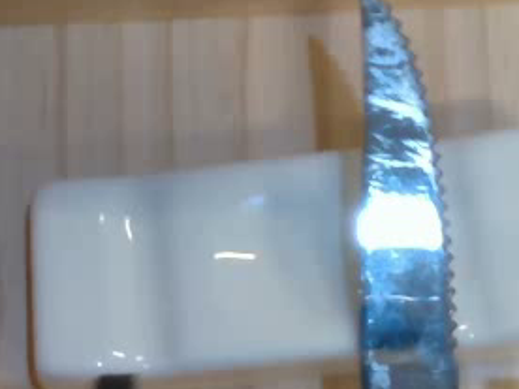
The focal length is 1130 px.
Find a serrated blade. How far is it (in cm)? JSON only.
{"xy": [408, 342], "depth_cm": 20.9}
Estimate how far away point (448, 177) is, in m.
0.221
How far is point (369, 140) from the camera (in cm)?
21.9
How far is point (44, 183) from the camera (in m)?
0.233
